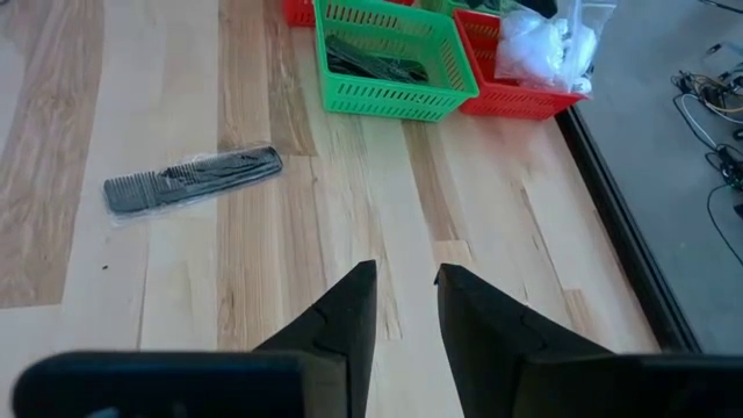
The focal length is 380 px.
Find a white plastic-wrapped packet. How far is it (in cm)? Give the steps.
Position in the image: (548, 47)
Edges: (501, 33), (597, 47)
Apparent size = sqrt((597 - 501)^2 + (47 - 33)^2) = 97 px
Real size: about 10.5 cm
Depth = focal length * real size / apparent size = 380 * 10.5 / 97 = 41.1 cm
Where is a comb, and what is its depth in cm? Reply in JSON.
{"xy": [141, 192], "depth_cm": 27.0}
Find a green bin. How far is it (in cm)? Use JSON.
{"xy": [401, 33], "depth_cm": 40.4}
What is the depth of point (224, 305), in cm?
25.5
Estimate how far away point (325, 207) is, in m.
0.316
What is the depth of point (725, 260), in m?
2.019
